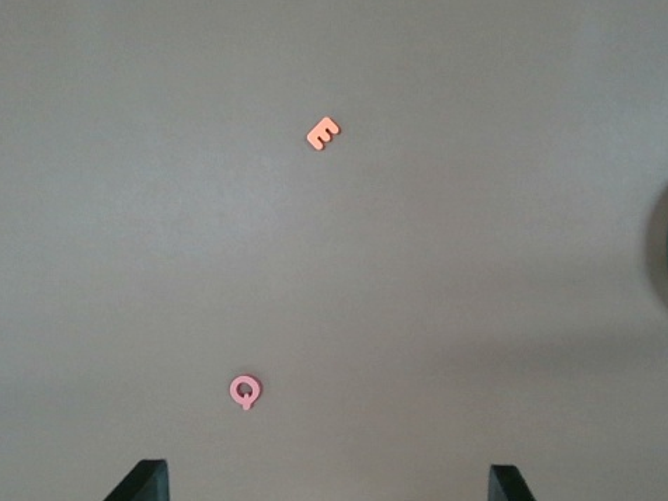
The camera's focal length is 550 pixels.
What distance separates the surface at (272, 242) from the camera? Use a full sentence.
The distance between the camera and the surface at (272, 242) comes out to 59.7cm.
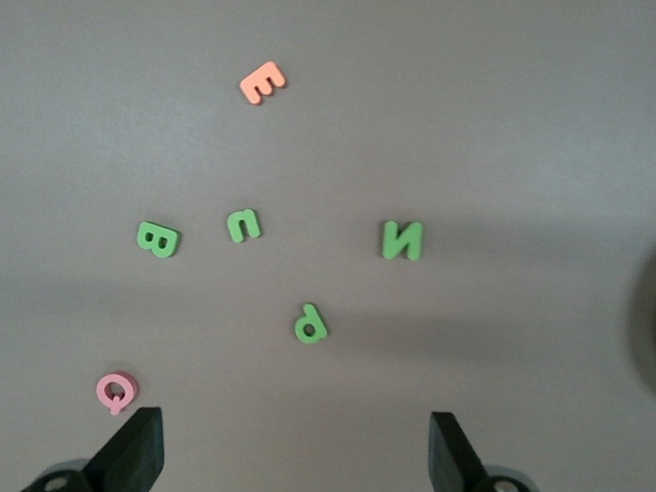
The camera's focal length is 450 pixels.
What distance separates the surface at (476, 146) from the camera? Use a full sentence.
The distance between the camera and the surface at (476, 146) comes out to 37.2cm.
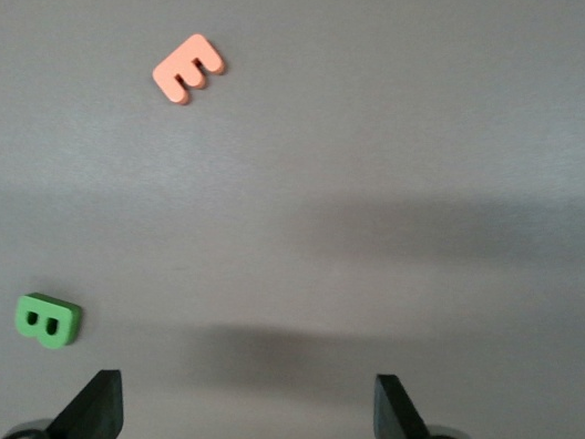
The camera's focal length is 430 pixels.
What distance separates the surface at (533, 286) from the camera? Use a full sentence.
The distance between the camera and the surface at (533, 286) comes out to 21.2cm.
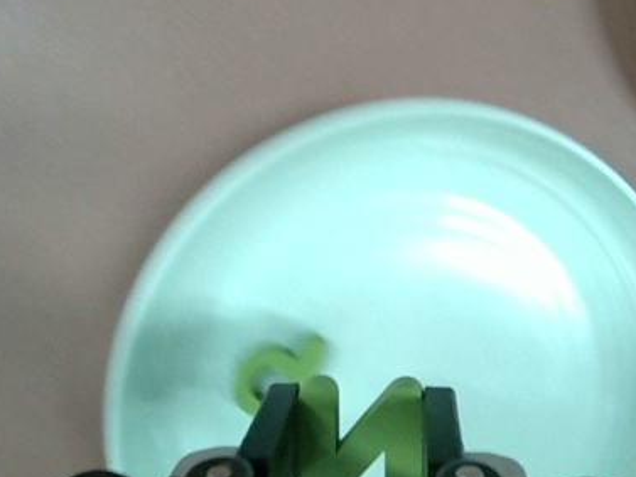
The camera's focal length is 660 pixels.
What distance separates the surface at (9, 278) from the camera? Use a full sentence.
The distance between the camera and the surface at (9, 278) comes out to 22.9cm.
